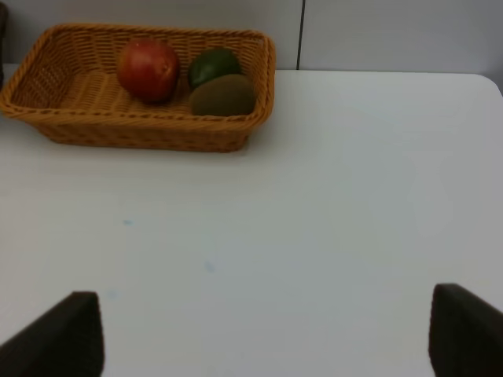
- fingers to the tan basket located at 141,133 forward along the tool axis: 420 mm
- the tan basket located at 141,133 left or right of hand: left
